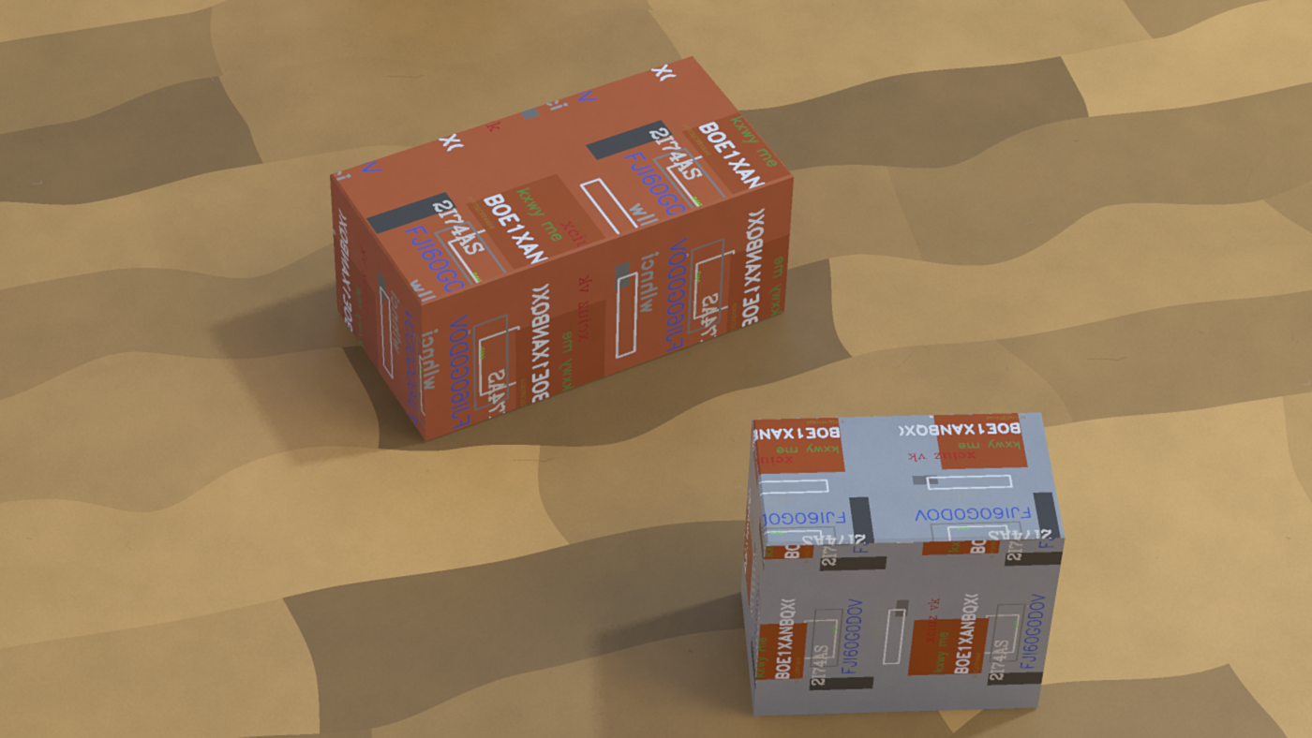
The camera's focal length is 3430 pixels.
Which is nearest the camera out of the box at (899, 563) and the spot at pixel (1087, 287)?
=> box at (899, 563)
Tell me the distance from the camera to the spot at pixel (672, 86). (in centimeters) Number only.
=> 117
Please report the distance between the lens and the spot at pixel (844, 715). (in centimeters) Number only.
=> 106
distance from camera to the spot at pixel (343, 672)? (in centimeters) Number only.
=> 107
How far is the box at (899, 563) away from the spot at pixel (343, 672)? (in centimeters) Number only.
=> 18
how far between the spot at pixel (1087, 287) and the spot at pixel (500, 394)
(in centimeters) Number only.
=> 21
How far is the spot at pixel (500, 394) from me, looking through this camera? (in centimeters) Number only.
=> 114
